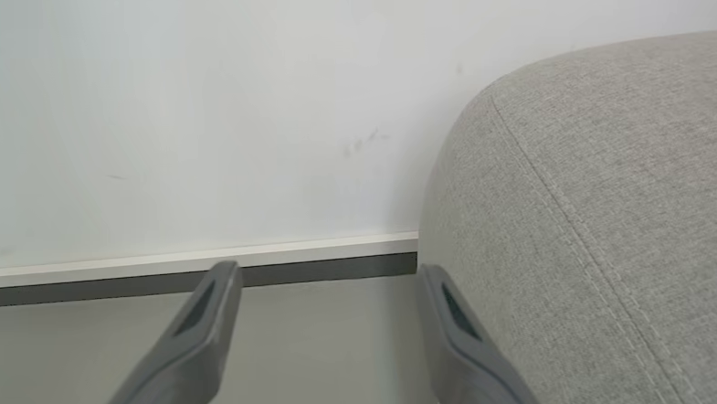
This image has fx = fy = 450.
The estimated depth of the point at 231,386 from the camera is 0.491 metres.
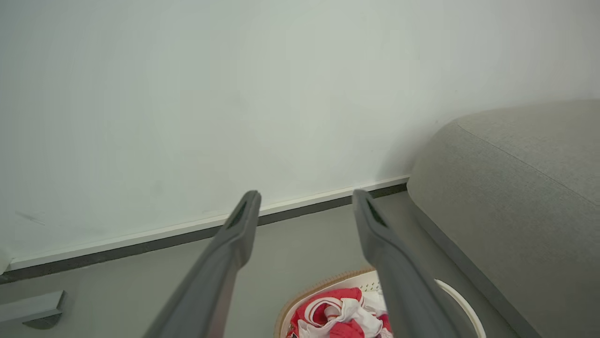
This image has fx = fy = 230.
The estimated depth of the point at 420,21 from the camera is 0.482 metres.
